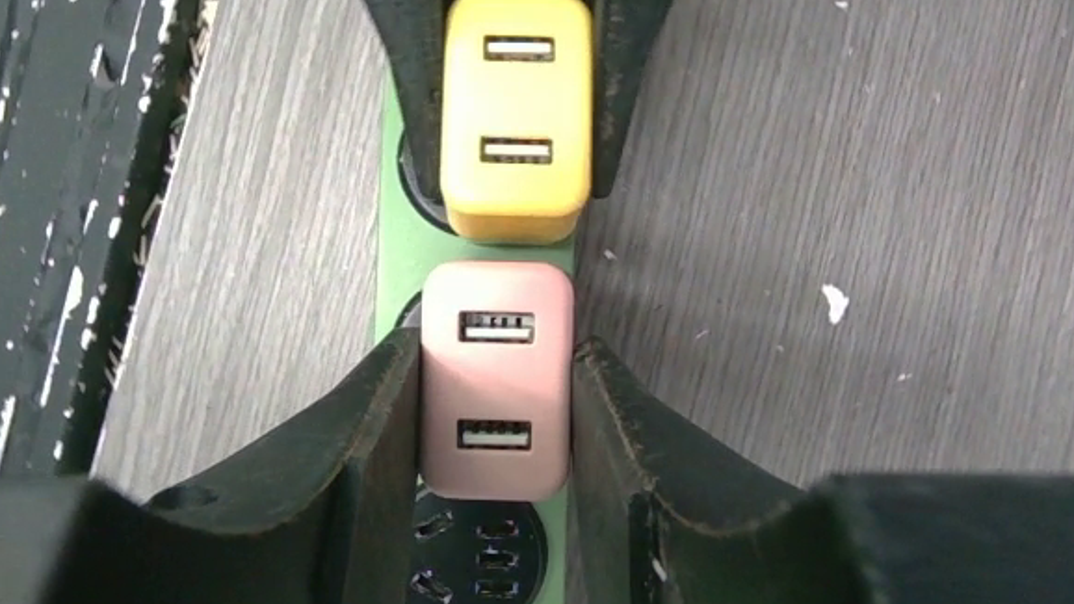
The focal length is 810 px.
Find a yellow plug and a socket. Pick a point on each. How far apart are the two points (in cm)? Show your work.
Yellow plug: at (521, 69), depth ≈ 13.8 cm
Socket: at (476, 562), depth ≈ 17.8 cm
Difference in the image plane ≈ 10.0 cm
Depth difference = 17.8 − 13.8 = 4.0 cm
Distance = √(difference in the image plane² + depth difference²) = √(10.0² + 4.0²) = 10.8 cm
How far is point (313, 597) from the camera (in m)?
0.065
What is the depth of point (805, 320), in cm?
22.0
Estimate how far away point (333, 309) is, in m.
0.228
